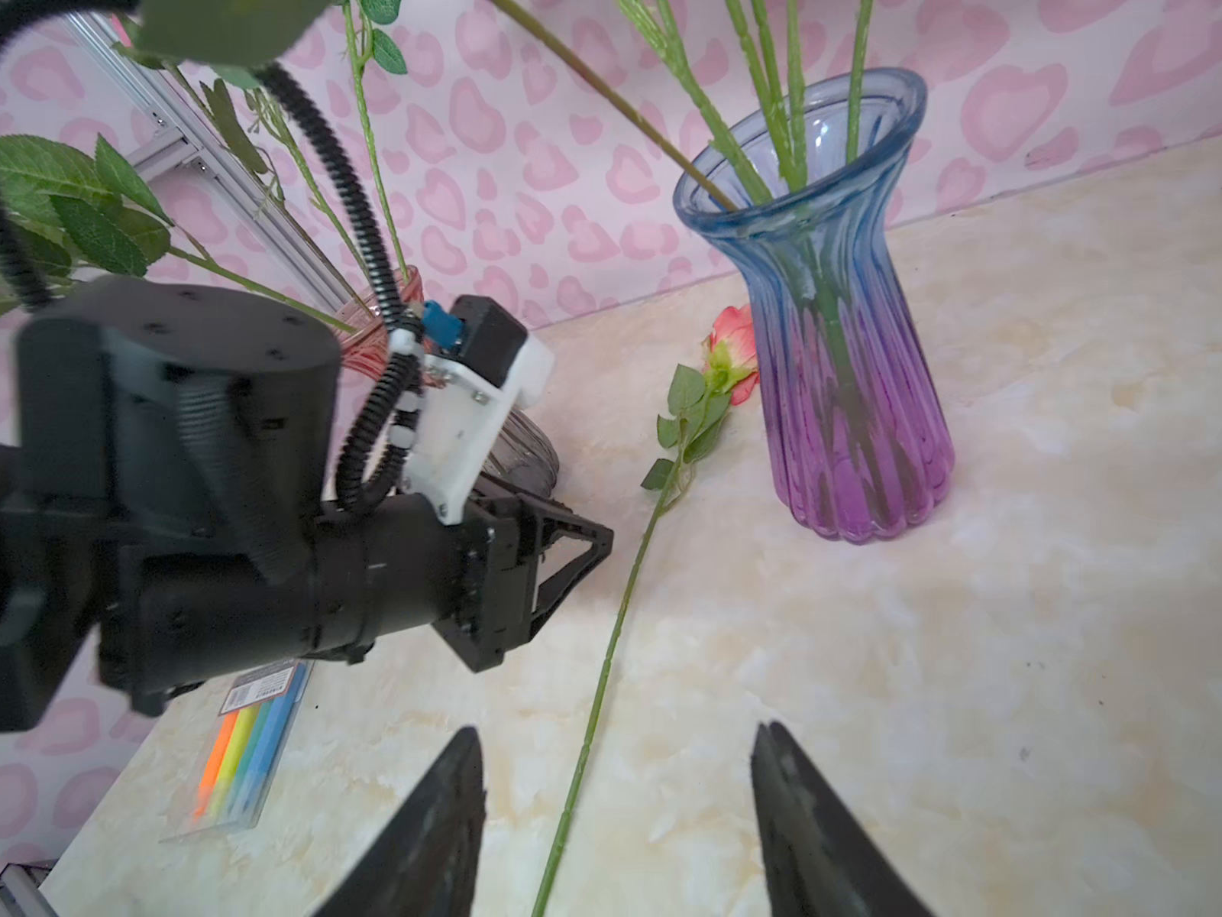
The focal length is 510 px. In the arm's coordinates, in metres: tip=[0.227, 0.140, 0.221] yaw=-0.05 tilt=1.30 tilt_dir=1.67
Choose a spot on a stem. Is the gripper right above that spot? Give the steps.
Stem: pixel (606, 668)
Where the gripper would land: (833, 911)
Error right in the image: about -0.111 m
Error up in the image: about 0.127 m
Image right, in the arm's axes = (cos(yaw), sin(yaw)) = (cos(-0.05), sin(-0.05)) = (0.999, -0.050)
Image up, in the arm's axes = (-sin(yaw), cos(yaw)) = (0.050, 0.999)
Move = error right * image right + error up * image up = -0.111 * (0.999, -0.050) + 0.127 * (0.050, 0.999) = (-0.105, 0.132) m
Target = tip + move = (0.227, 0.140) + (-0.105, 0.132) = (0.122, 0.272) m
Distance to move = sqrt((-0.105)^2 + 0.132^2) = 0.169 m
Lined up (within 0.02 m)? 0.169 >= 0.02, so no
